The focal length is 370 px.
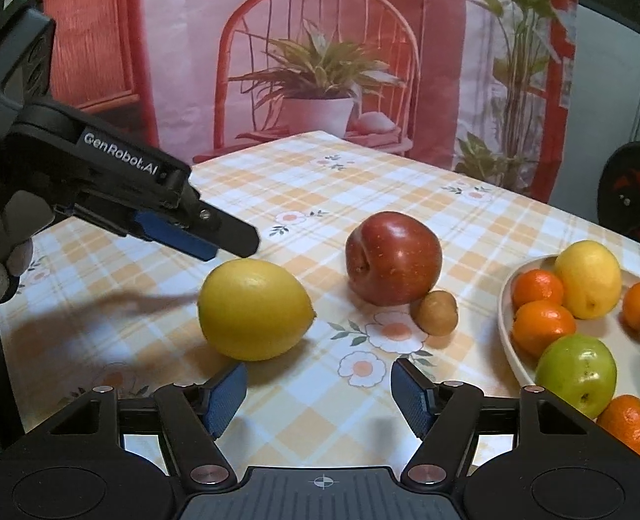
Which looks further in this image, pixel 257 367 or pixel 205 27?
pixel 205 27

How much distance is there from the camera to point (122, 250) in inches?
12.34

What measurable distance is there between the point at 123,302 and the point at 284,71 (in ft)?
1.800

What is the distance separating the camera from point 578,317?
0.208 meters

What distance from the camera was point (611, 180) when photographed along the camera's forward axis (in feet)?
3.493

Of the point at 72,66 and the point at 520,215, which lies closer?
the point at 520,215

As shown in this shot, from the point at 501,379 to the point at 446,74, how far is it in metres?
0.718

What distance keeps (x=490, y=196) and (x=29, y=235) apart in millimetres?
457

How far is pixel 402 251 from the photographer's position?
8.28 inches

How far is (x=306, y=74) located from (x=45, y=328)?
610 millimetres

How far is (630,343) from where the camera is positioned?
191 mm

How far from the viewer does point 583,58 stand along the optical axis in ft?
3.240

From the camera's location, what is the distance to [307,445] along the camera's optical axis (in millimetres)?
159

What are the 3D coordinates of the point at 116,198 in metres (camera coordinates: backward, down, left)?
(-0.152, -0.030, 0.094)

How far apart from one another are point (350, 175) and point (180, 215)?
323 millimetres

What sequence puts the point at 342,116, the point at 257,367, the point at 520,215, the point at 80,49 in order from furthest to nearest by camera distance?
the point at 342,116, the point at 80,49, the point at 520,215, the point at 257,367

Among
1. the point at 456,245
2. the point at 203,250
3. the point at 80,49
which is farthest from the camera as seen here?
the point at 80,49

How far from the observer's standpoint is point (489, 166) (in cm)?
84.2

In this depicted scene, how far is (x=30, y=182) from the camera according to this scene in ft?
0.439

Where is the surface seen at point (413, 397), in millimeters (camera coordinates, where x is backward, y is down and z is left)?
(-101, 40, -28)

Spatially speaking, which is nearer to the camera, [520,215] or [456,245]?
[456,245]

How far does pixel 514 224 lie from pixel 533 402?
1.083 ft

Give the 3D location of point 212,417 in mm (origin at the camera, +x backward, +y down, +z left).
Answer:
(-91, 43, 29)
